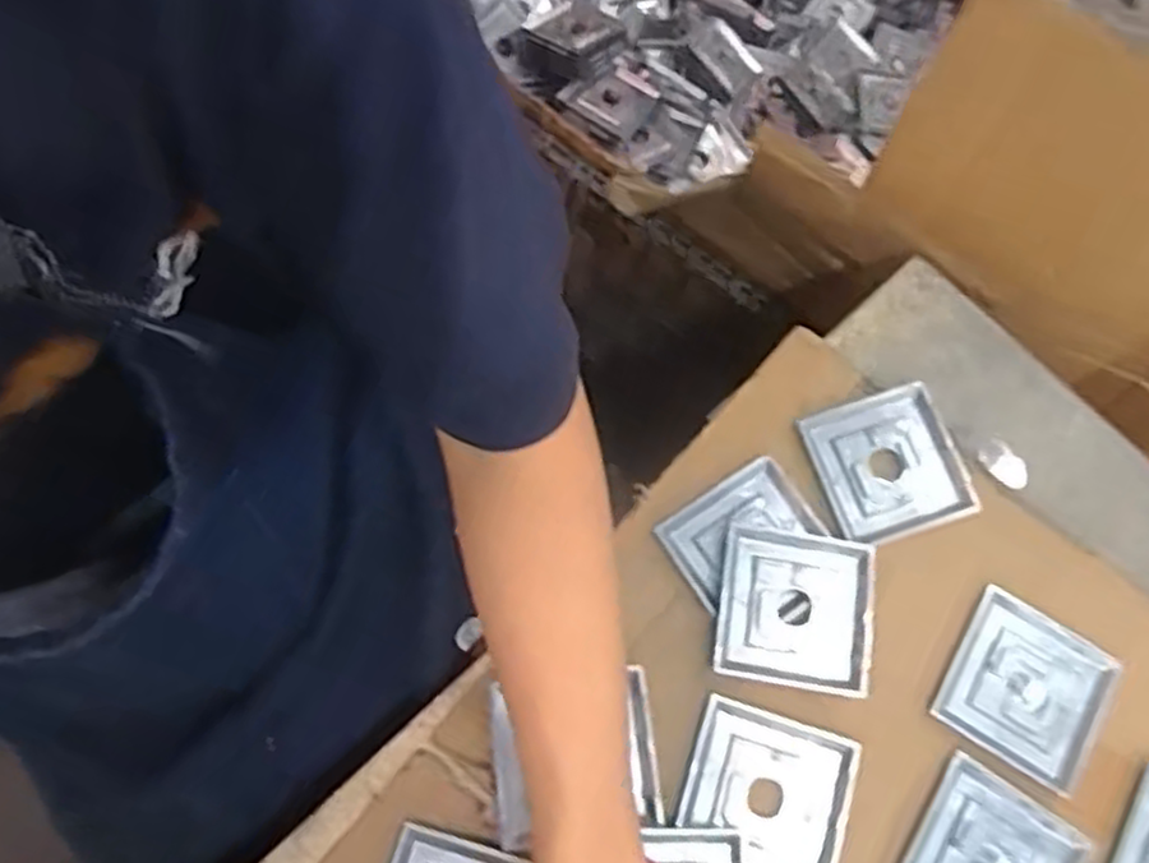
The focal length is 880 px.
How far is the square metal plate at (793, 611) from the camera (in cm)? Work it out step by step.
Endpoints: (794, 534), (794, 688)
Physical size ≈ 9.3 cm
Size in pixels = 688 − 534 = 154 px
Distance from the camera = focal length × physical size / size in pixels = 880 × 9.3 / 154 = 53.1 cm
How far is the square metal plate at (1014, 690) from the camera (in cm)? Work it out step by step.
Endpoints: (955, 650), (1097, 733)
Physical size ≈ 9.9 cm
Size in pixels = √((1097 − 955)² + (733 − 650)²) = 164 px
Distance from the camera = focal length × physical size / size in pixels = 880 × 9.9 / 164 = 53.1 cm
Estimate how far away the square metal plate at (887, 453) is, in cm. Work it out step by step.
Endpoints: (861, 398), (911, 533)
Physical size ≈ 9.3 cm
Size in pixels = √((911 − 861)² + (533 − 398)²) = 144 px
Distance from the camera = focal length × physical size / size in pixels = 880 × 9.3 / 144 = 56.8 cm
